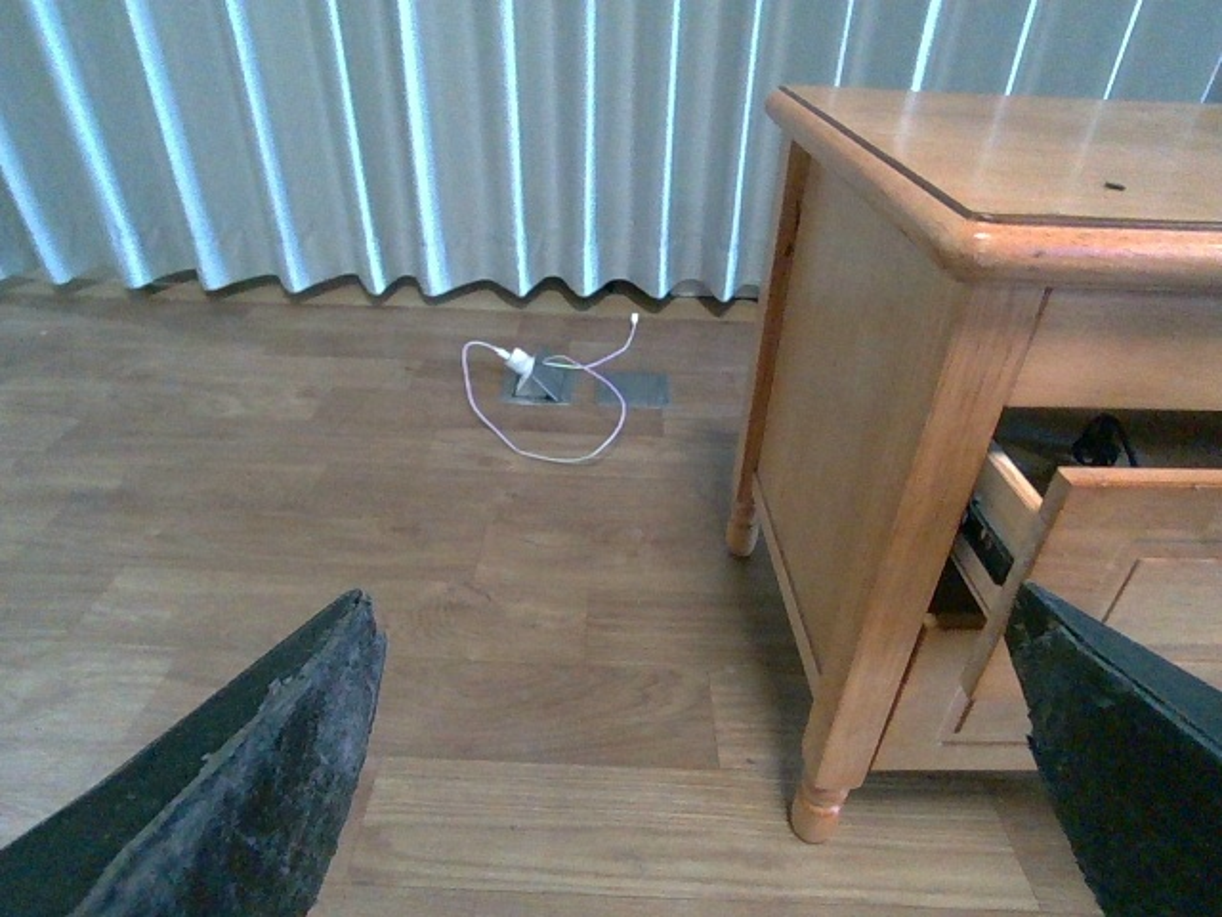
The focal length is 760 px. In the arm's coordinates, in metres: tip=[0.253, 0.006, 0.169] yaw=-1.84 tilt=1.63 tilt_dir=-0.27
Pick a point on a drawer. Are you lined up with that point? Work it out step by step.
Drawer: at (1121, 539)
Going straight down, the gripper lands: below the picture
Gap right in the picture ≈ 0.238 m
Gap up in the picture ≈ 0.222 m
Picture right, in the arm's axes = (cos(yaw), sin(yaw)) = (cos(-1.84), sin(-1.84)) = (-0.266, -0.964)
Picture up, in the arm's axes = (-sin(yaw), cos(yaw)) = (0.964, -0.266)
Move = gap right * picture right + gap up * picture up = 0.238 * (-0.266, -0.964) + 0.222 * (0.964, -0.266) = (0.151, -0.288) m
Goal = tip + move = (0.253, 0.006) + (0.151, -0.288) = (0.404, -0.282) m
Length of the move = sqrt(0.151^2 + (-0.288)^2) = 0.325 m
Lined up (within 0.02 m)? 0.325 >= 0.02, so no
